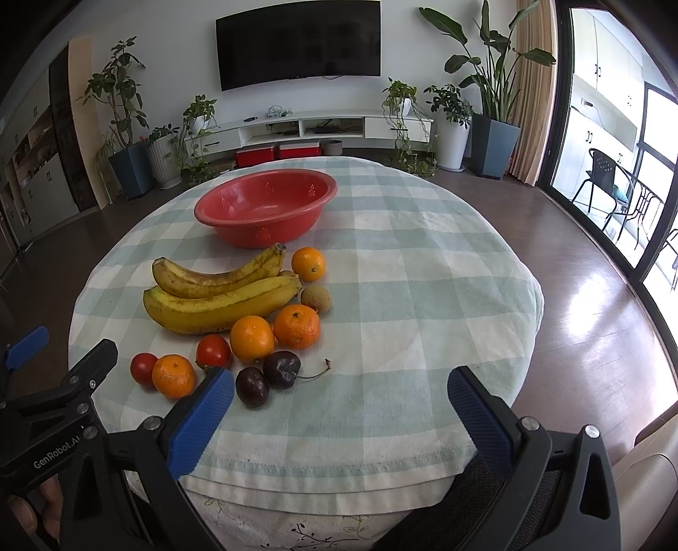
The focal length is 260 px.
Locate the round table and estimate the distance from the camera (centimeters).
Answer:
(423,296), 25.6 centimeters

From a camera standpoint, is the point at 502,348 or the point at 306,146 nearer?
the point at 502,348

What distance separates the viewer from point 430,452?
0.146m

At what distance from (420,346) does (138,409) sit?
0.261 meters

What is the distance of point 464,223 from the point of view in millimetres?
365

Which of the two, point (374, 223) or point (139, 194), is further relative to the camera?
point (139, 194)

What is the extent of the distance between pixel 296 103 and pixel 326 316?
7.460ft

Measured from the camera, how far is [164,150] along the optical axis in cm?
159.5

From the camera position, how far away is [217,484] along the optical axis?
0.421ft

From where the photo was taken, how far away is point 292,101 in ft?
5.725

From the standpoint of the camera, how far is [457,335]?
22.1 cm

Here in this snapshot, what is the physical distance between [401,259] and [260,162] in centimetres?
213.5

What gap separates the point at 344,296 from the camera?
260 mm

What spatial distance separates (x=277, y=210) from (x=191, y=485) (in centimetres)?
37.9

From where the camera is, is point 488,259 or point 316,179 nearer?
point 488,259

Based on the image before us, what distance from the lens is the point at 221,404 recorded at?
9.4 cm

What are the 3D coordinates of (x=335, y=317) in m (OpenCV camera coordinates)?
(-0.004, 0.021, 0.243)

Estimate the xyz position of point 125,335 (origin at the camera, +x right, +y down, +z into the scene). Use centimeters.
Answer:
(-24.7, 4.8, 22.0)
